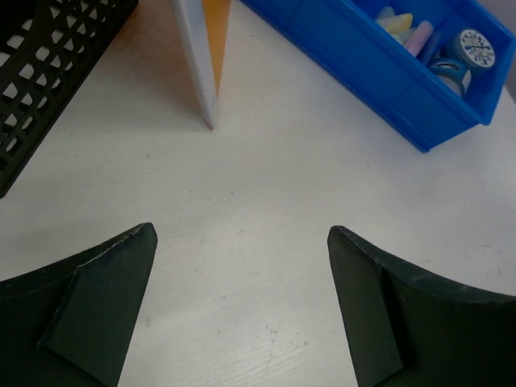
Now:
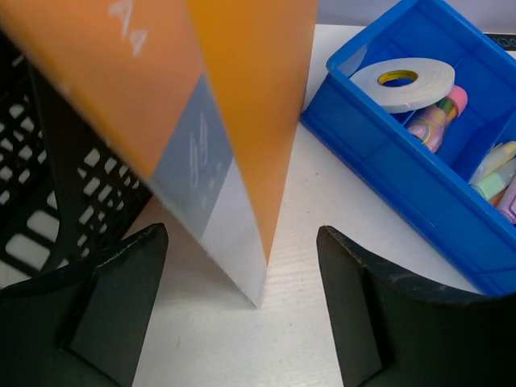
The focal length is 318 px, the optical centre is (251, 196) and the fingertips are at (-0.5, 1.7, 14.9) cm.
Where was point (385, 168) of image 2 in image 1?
[308, 22]
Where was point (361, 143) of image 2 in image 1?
[288, 3]
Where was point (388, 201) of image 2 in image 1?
[314, 57]
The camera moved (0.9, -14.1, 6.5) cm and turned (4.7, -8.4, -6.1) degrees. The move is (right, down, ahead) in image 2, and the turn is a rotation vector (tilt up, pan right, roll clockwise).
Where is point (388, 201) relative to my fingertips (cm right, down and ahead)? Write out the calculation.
Same point in image 1: (314, 57)
Lens distortion: small
Corrected for the turn = (314, 57) rotated by (-4.7, 8.4, 6.1) degrees = (375, 92)
Shift in y = 92 − 201 = -109 px
Pixels from centre = 92 − 196 = -104 px
Depth = (focal length × move down − pixels from centre × move ahead) ÷ shift = (318 × (-14.1) − (-104) × 6.5) ÷ (-109) = (-4483.8 − (-676)) ÷ (-109) = -3807.8 ÷ (-109) = 34.9 cm
Right of the camera = (x − centre x) × depth ÷ focal length = (388 − 251) × 34.9 ÷ 318 = 15.0 cm
Down from the camera = (y − centre y) × depth ÷ focal length = (201 − 196) × 34.9 ÷ 318 = 0.5 cm
From the fingertips = (right, down, depth) − fingertips = (15.0, 0.5, 34.9) − (-0.5, 1.7, 14.9) = (15.5, -1.2, 20.0) cm
Is that point where the fingertips would close? no
